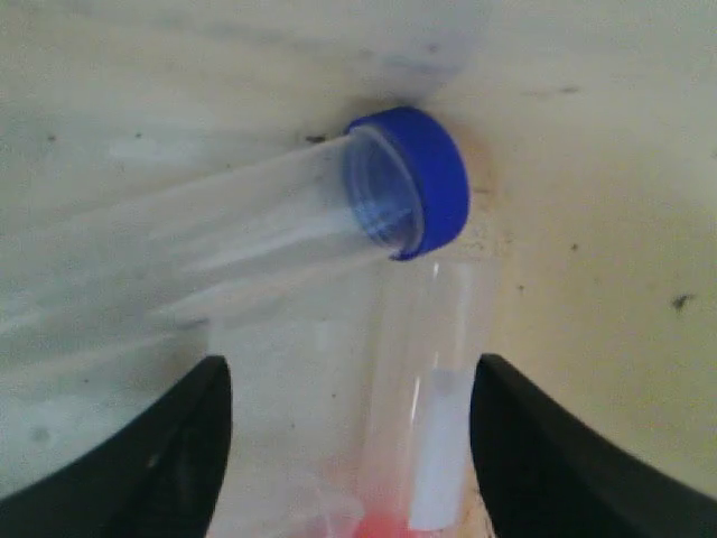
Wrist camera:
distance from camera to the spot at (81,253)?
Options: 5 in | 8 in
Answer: 5 in
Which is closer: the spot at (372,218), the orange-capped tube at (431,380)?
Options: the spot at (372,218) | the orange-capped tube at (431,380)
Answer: the spot at (372,218)
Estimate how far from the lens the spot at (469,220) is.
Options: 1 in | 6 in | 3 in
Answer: 6 in
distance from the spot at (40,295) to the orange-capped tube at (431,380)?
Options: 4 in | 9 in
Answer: 4 in
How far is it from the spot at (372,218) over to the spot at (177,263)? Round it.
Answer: 2 in
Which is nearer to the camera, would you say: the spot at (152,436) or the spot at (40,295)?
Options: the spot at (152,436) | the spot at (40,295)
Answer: the spot at (152,436)
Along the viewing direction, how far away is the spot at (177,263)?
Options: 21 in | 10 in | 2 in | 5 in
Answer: 5 in
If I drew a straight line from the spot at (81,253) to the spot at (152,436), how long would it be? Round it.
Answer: 2 in
